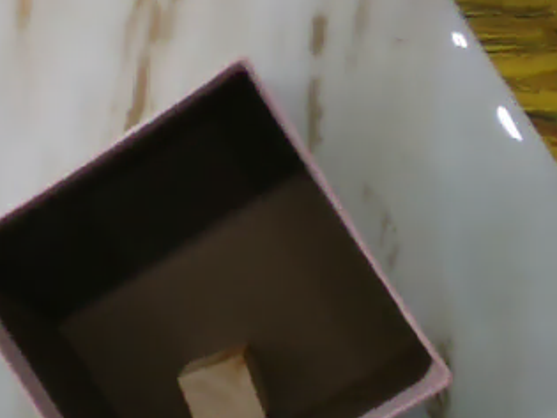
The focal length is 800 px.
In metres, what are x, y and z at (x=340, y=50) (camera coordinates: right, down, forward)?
(0.028, -0.072, 0.369)

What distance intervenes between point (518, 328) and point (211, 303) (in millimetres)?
143

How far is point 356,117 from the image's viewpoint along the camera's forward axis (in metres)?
0.37

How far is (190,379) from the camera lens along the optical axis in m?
0.34

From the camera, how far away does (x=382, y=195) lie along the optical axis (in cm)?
37.0

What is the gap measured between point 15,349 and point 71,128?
0.360 feet

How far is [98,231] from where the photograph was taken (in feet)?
1.22

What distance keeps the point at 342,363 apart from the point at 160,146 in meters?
0.13

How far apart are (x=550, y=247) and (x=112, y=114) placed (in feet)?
0.69

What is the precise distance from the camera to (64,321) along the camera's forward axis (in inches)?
14.67

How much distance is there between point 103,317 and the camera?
0.37 meters

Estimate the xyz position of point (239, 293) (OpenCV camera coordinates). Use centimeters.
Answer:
(-1.8, 3.9, 37.0)

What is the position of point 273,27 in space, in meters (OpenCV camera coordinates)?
(-0.002, -0.083, 0.370)

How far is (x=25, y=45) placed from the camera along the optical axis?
374 mm

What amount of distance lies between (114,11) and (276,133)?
0.309 ft

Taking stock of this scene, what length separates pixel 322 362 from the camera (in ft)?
1.21

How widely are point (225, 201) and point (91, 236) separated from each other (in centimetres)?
6.5

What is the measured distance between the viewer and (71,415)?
1.081 feet
